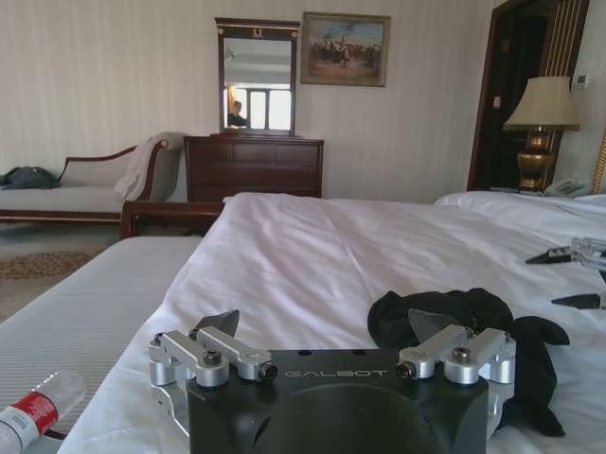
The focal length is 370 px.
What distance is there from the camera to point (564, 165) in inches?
100.43

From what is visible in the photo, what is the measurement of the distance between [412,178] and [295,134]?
1.26 m

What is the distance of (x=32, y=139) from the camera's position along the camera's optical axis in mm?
3432

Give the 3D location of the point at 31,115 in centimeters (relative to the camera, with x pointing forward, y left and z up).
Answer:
(338.3, 250.3, 107.0)

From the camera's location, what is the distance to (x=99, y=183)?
11.272 feet

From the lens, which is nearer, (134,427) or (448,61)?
(134,427)

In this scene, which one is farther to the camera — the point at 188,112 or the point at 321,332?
the point at 188,112

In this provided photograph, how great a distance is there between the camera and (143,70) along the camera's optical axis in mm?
3366

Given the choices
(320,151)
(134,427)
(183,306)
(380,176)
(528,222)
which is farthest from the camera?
(380,176)

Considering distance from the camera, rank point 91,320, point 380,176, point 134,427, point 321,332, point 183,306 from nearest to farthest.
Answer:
point 134,427
point 321,332
point 183,306
point 91,320
point 380,176

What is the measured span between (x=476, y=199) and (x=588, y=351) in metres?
1.20

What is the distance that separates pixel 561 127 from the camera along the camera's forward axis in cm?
234.2

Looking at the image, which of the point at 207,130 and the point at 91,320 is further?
the point at 207,130

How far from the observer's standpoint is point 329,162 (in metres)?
3.71

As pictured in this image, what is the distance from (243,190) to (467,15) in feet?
8.73

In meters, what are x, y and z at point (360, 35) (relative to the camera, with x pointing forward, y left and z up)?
(3.431, -0.511, 1.825)

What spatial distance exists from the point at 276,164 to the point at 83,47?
202.7 cm

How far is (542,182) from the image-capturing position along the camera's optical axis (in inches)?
99.42

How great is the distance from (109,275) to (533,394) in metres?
1.19

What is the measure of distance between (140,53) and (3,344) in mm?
3238

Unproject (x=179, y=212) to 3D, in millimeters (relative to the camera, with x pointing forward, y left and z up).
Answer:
(1708, 576, 92)

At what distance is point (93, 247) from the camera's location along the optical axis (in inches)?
114.25

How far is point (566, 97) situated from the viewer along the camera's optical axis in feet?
7.62
